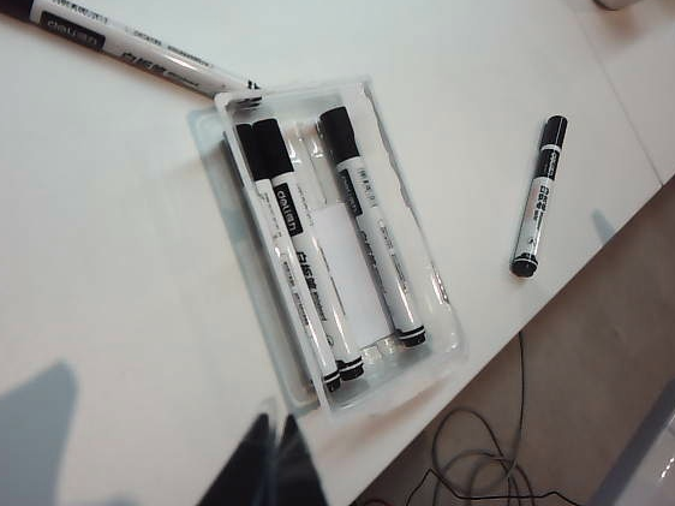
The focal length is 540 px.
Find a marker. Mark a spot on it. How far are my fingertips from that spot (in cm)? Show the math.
Where the fingertips would meet: at (273, 437), depth ≈ 9.5 cm
Marker: at (374, 232), depth ≈ 30.8 cm
Ahead = object depth - fingertip depth = 30.8 - 9.5 = 21.3 cm
Right of the fingertips ≈ 3.6 cm
Down from the fingertips ≈ -3.0 cm
Straight-line distance = √(ahead² + right² + down²) = √(21.3² + 3.6² + (-3.0)²) = 21.8 cm
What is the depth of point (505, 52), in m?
0.444
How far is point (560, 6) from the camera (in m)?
0.509
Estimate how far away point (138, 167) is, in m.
0.262
